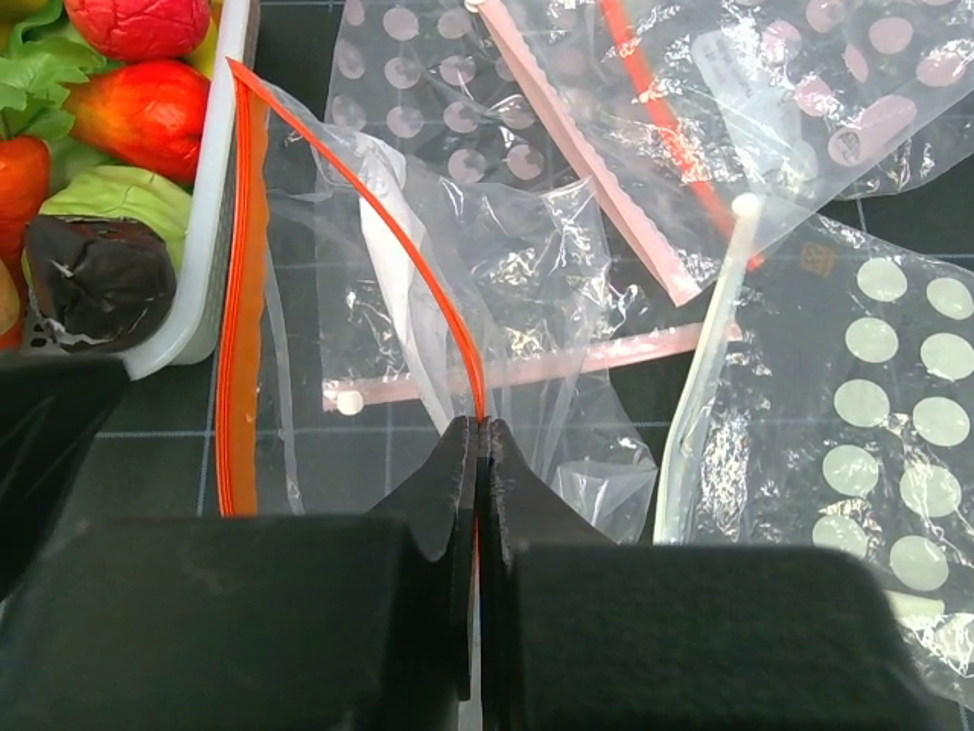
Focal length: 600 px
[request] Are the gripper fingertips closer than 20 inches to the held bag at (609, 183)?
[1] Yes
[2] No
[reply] 1
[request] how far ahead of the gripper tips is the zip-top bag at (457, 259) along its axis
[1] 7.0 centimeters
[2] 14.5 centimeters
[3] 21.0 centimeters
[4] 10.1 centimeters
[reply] 3
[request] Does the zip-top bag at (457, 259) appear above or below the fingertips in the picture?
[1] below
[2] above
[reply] 2
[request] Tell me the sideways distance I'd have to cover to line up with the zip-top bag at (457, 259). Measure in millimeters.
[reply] Left by 18 millimeters
